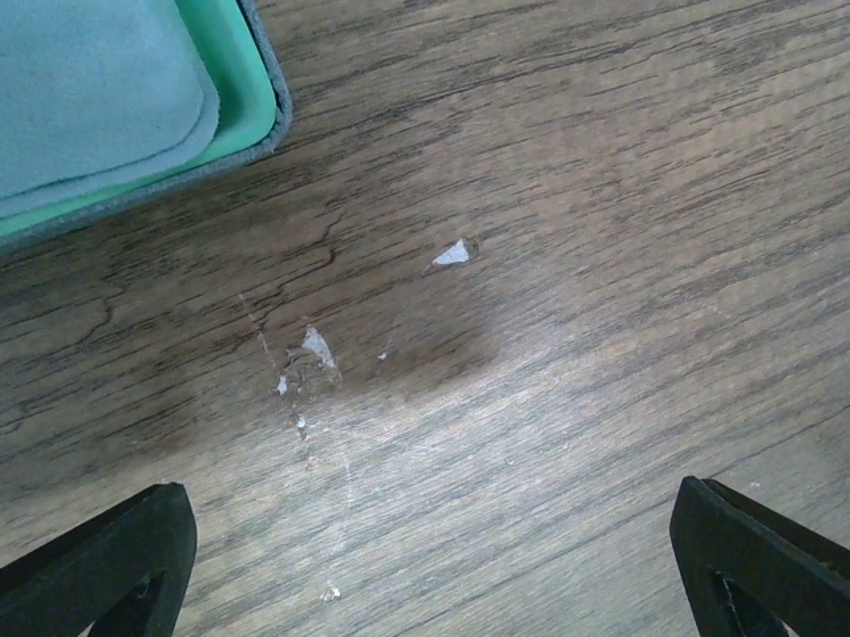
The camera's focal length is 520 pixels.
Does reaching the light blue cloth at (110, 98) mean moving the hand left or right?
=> The answer is left.
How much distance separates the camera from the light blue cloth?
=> Estimated at 8.6cm.
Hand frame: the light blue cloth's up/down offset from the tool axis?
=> About 6.9cm up.
